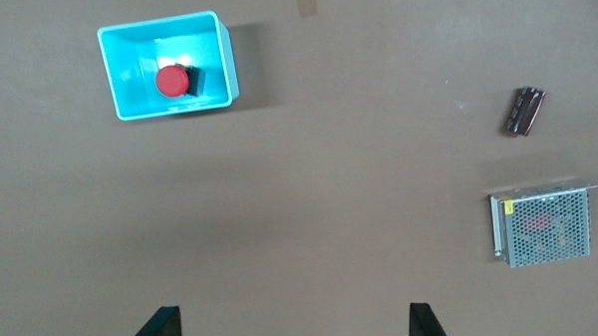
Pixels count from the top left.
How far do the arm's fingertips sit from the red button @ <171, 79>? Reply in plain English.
The Euclidean distance from the gripper fingertips to the red button @ <171, 79> is 368 mm.
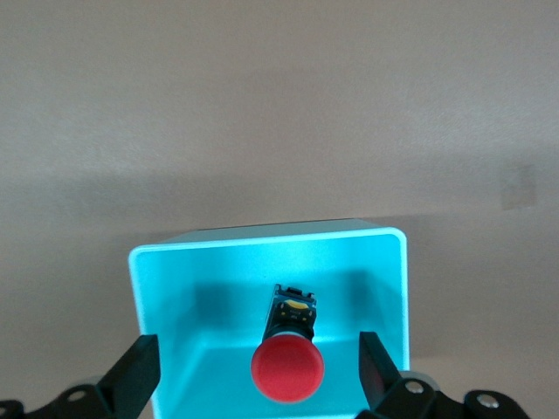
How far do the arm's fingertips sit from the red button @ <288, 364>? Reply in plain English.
The Euclidean distance from the gripper fingertips to the red button @ <288, 364> is 24 mm.
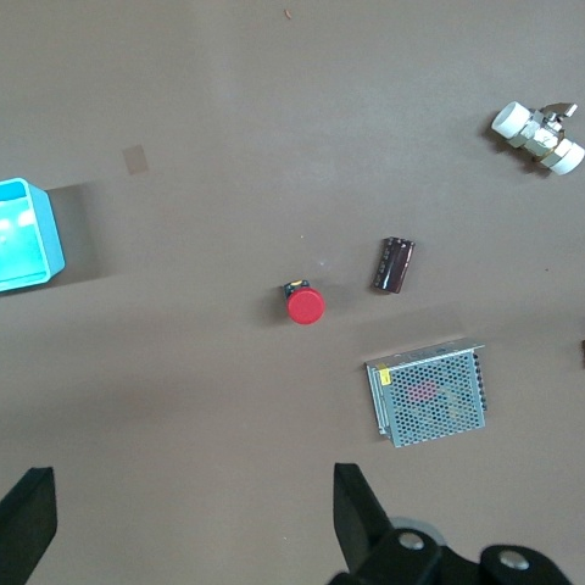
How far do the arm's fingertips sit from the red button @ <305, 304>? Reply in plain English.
The Euclidean distance from the gripper fingertips to the red button @ <305, 304> is 340 mm.
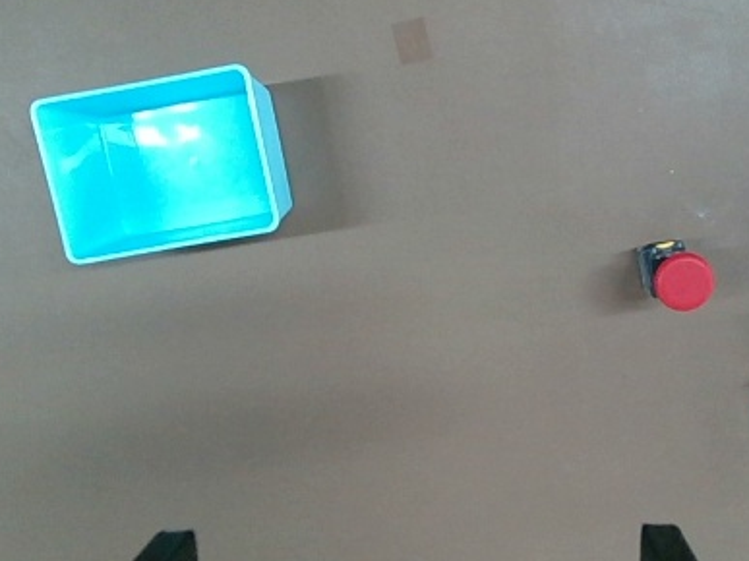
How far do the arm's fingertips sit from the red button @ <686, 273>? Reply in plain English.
The Euclidean distance from the gripper fingertips to the red button @ <686, 273> is 359 mm.
